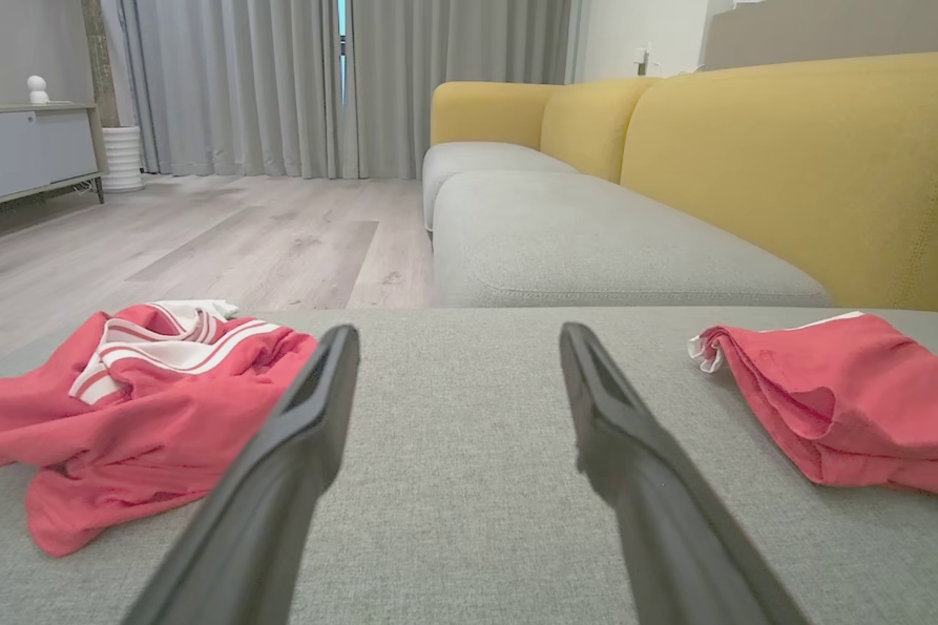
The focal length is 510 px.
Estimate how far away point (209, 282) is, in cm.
161.1
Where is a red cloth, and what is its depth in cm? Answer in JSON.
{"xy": [878, 416], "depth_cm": 27.7}
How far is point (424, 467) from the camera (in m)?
0.28
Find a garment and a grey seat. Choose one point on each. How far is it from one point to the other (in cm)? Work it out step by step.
Garment: pixel (141, 409), depth ≈ 23.9 cm
Grey seat: pixel (546, 237), depth ≈ 84.4 cm
Gap across the image ≈ 33.4 cm
Depth gap = 84.4 - 23.9 = 60.5 cm
Total distance = √(gap across the image² + depth gap²) = √(33.4² + 60.5²) = 69.1 cm
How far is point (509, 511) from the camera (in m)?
0.25
